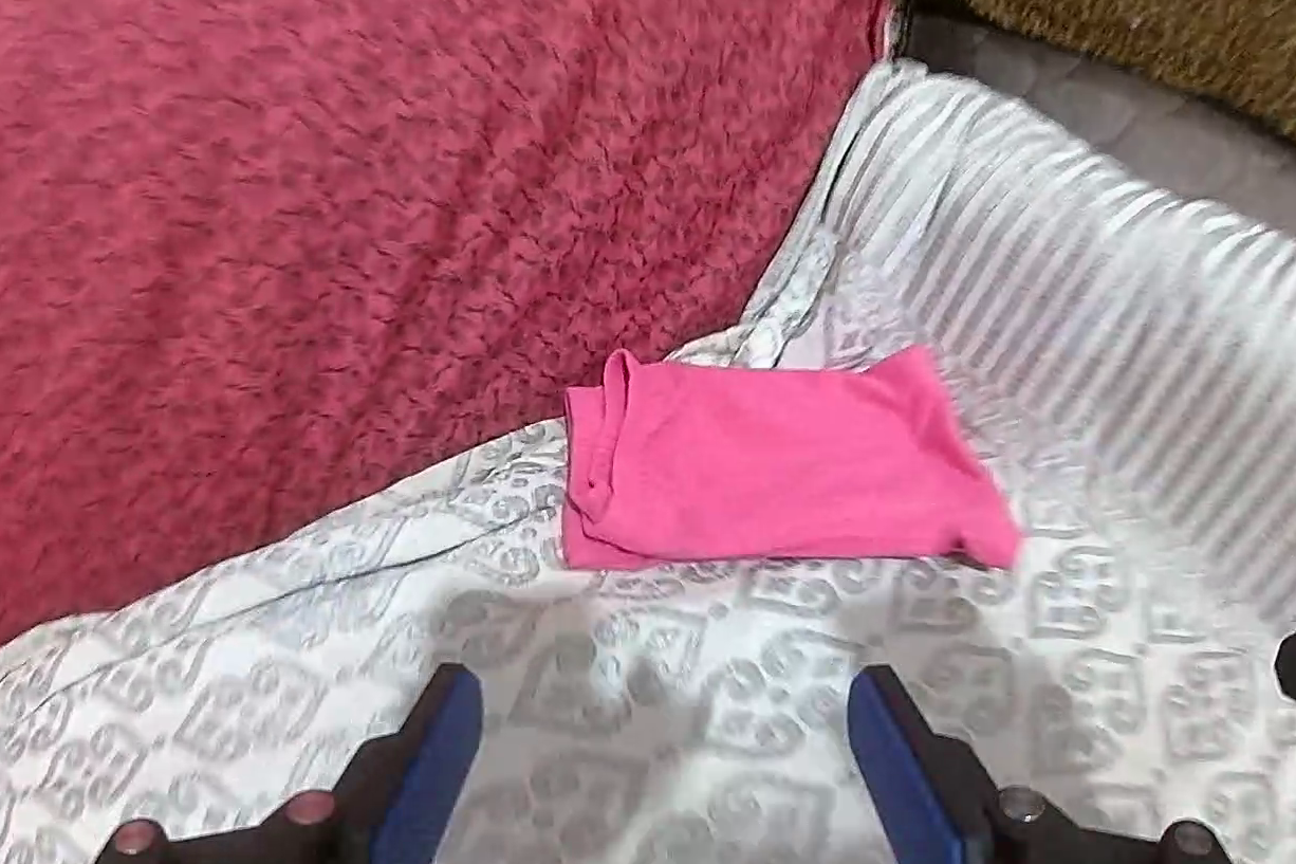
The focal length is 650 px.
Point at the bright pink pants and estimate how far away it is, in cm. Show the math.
Location: (765, 469)
Endpoints: (566, 459), (977, 457)
Apparent span = sqrt((977 - 566)^2 + (459 - 457)^2) = 411 px
Physical span ≈ 27.6 cm
Distance = focal length * physical span / apparent span = 650 * 27.6 / 411 = 43.6 cm
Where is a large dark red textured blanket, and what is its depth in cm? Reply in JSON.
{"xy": [321, 162], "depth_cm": 30.1}
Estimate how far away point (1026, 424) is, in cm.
43.5
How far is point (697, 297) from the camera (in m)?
0.509
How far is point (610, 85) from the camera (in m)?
0.370
